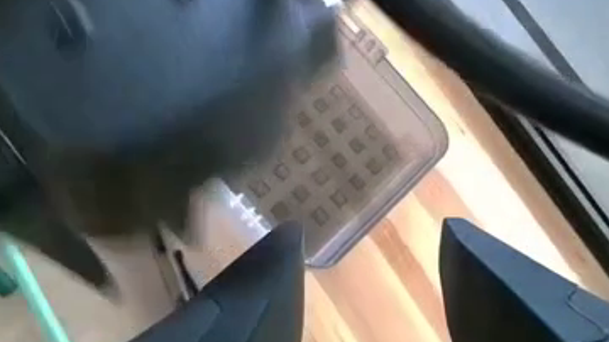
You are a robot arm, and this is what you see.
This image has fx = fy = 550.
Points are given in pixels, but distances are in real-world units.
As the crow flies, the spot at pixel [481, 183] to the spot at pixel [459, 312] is 0.29 m.
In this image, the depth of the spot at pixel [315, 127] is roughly 0.34 m.
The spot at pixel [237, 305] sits 0.07 m from the camera.
